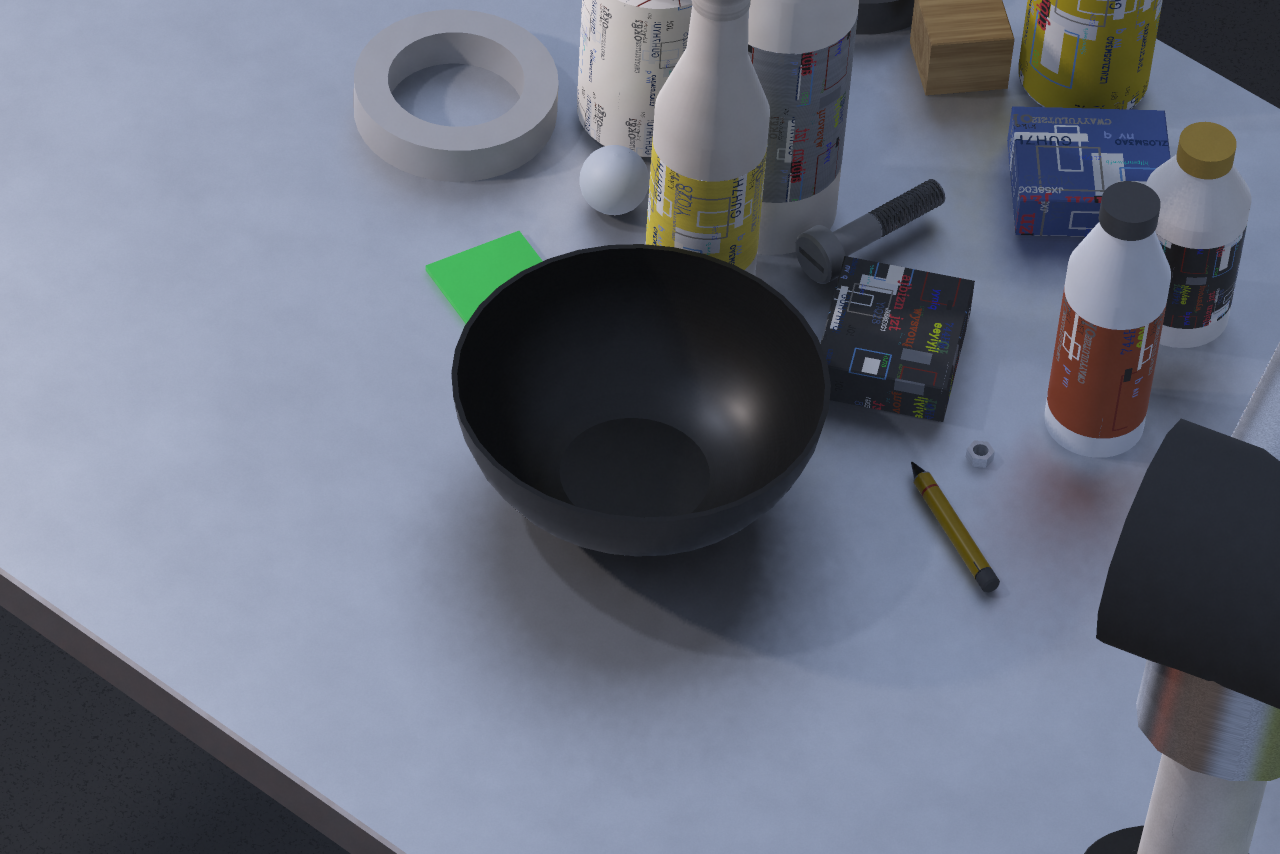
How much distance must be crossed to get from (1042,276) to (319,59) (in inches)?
16.85

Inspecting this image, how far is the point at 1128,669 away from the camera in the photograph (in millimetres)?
2505

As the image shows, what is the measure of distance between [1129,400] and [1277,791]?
0.775 feet

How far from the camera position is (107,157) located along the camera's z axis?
2.720 m

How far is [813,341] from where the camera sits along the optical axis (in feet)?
8.350

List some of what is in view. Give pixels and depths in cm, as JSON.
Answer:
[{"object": "box", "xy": [895, 337], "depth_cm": 261.8}]

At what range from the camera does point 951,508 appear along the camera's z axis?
2561 mm

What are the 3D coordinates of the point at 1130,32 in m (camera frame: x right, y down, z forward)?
(0.271, -0.218, 2.727)

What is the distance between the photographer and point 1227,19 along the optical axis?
399.4cm

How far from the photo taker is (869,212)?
268.9 centimetres

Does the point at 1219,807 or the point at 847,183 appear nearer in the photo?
the point at 1219,807

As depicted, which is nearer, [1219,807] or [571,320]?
[1219,807]

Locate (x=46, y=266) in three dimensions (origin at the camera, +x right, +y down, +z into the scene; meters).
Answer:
(-0.320, -0.086, 2.661)

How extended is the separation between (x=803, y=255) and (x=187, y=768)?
91.3 centimetres

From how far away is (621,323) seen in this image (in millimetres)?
2605

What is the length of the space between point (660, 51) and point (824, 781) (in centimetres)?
44.8

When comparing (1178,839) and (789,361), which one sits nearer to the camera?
(1178,839)

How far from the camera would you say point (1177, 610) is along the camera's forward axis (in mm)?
1816
